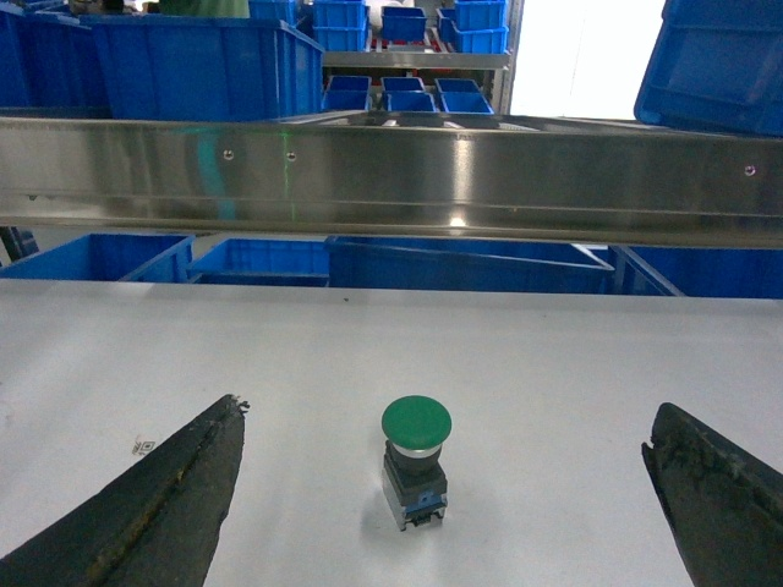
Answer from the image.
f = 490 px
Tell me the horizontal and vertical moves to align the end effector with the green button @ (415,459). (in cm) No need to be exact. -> left by 0, down by 13
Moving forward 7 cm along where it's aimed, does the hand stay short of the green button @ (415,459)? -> yes
